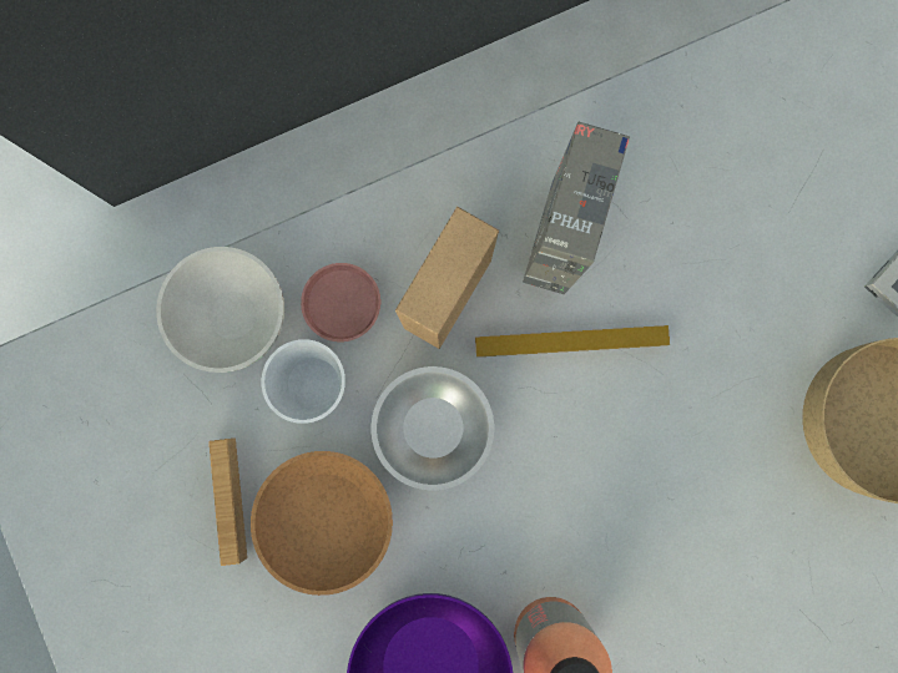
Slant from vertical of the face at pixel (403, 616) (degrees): 51
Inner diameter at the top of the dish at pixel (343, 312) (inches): 2.0
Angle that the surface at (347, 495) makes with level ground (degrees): 0
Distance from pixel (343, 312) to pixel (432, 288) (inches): 4.7
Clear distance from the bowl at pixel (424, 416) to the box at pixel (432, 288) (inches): 0.5
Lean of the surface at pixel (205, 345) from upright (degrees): 48
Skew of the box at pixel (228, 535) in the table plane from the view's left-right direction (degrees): 83
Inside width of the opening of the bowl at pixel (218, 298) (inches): 3.1
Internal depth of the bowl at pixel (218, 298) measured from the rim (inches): 1.3
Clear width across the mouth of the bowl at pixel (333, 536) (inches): 3.4
